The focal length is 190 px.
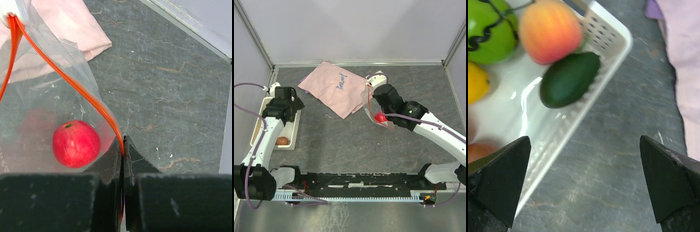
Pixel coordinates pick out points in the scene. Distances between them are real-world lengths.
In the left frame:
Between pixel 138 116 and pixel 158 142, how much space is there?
8.3 centimetres

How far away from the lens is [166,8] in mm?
552

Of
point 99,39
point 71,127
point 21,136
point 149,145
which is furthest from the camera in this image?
point 149,145

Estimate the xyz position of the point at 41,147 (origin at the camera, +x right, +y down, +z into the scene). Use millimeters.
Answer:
(-143, 61, 370)

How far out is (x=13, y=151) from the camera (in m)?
0.351

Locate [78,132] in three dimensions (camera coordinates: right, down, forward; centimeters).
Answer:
(-6.0, 2.6, 30.6)

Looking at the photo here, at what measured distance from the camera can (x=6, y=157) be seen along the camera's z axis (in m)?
0.345

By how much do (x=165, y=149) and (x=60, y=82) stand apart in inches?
11.87

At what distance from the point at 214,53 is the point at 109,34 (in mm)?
378

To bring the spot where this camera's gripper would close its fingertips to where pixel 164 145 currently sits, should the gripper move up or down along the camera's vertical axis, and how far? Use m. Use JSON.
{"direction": "down", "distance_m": 0.058}

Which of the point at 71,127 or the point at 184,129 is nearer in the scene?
the point at 71,127

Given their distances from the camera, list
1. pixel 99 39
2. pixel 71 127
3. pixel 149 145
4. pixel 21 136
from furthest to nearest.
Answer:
pixel 149 145 > pixel 99 39 > pixel 21 136 > pixel 71 127

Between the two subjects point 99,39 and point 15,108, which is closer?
point 15,108

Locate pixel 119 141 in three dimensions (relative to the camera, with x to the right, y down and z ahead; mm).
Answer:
(2, 17, 128)

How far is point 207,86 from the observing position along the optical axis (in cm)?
57.8

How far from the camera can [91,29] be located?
1.379 ft

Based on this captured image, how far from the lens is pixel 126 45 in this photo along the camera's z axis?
1.576 ft

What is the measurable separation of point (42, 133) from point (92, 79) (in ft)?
0.501

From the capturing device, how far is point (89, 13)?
427mm

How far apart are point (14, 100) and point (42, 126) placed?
7.0 centimetres

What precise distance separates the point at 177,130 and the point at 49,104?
12.95 inches

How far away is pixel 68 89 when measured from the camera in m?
0.407

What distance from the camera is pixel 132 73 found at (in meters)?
0.476

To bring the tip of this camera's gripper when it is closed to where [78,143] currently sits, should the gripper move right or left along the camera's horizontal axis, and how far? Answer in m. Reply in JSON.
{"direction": "left", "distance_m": 0.063}

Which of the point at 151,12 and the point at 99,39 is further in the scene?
the point at 151,12

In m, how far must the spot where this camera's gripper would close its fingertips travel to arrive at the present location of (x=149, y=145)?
0.328

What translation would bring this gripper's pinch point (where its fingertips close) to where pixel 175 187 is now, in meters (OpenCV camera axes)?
(0.005, -0.005, -0.117)
